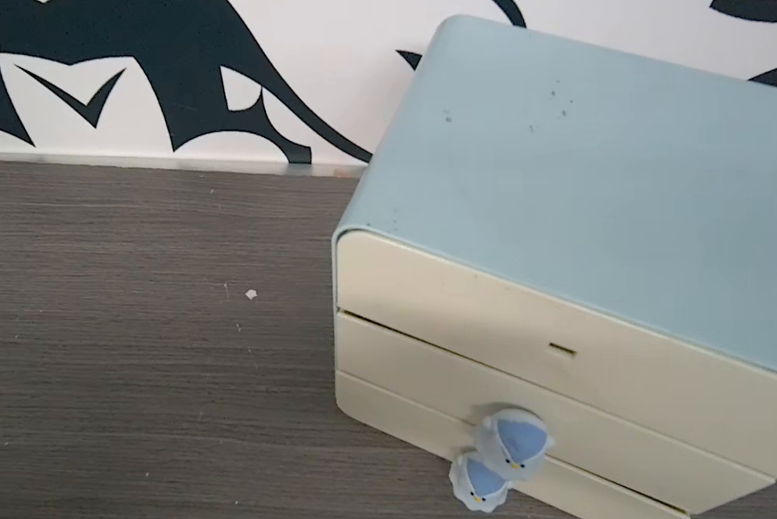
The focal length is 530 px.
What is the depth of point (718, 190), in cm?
18.9
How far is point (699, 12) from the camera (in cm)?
33.7
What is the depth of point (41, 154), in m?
0.435
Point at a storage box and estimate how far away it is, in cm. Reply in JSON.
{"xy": [599, 257], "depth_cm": 17.3}
